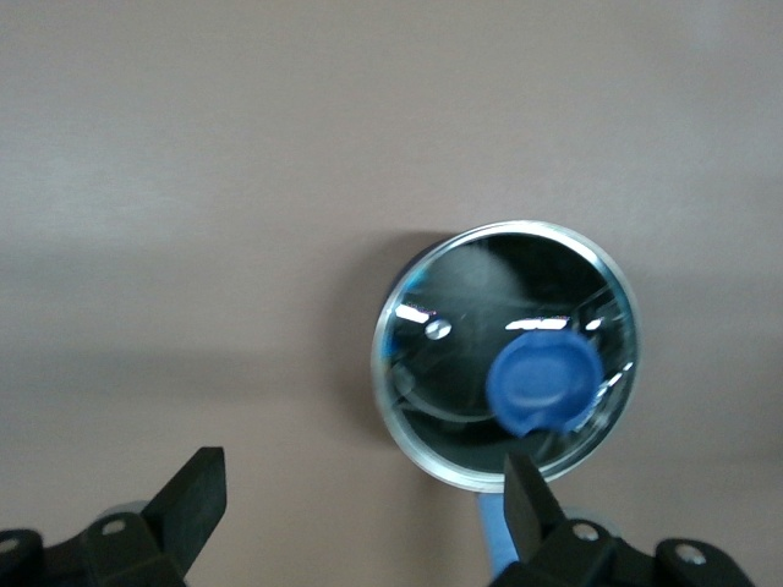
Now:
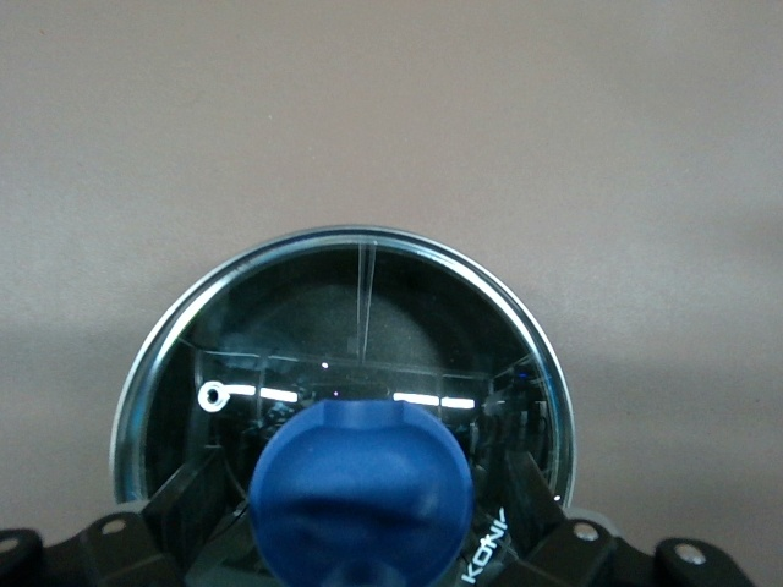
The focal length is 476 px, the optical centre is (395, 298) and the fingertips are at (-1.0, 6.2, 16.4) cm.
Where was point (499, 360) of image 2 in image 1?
[581, 293]
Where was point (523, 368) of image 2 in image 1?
[600, 296]
